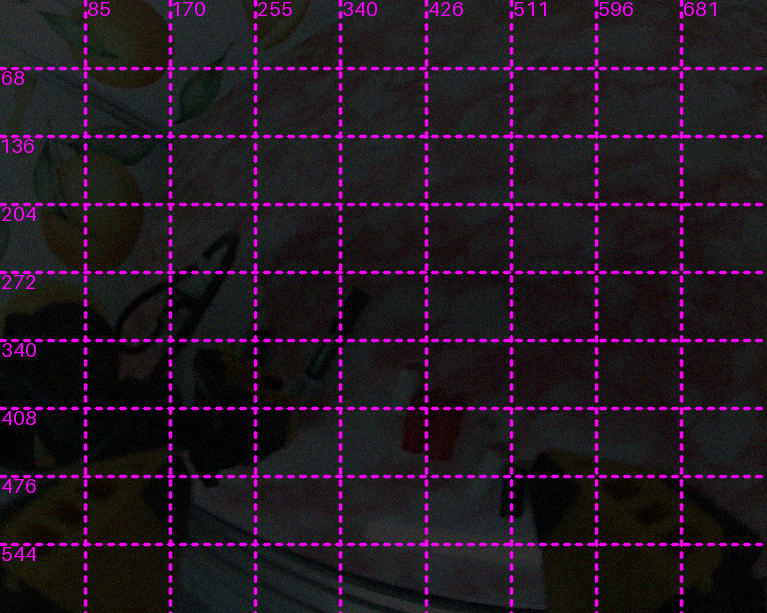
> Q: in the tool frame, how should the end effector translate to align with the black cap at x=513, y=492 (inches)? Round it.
Right 3 in, down 4 in.
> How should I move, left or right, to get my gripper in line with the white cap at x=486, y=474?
Right.
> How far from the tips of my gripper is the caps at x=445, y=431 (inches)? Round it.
6 in.
